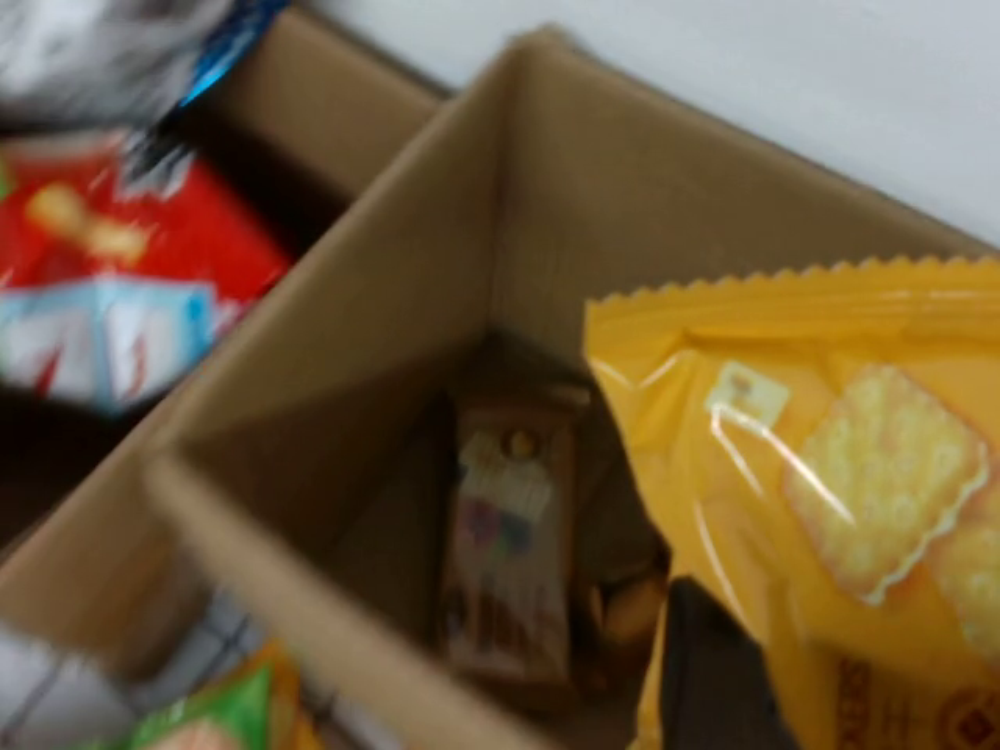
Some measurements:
To grasp the small brown packet at (505, 597), the gripper must open about 49 millimeters.
The span of the small brown packet at (505, 597) along its longest direction is 122 millimeters.
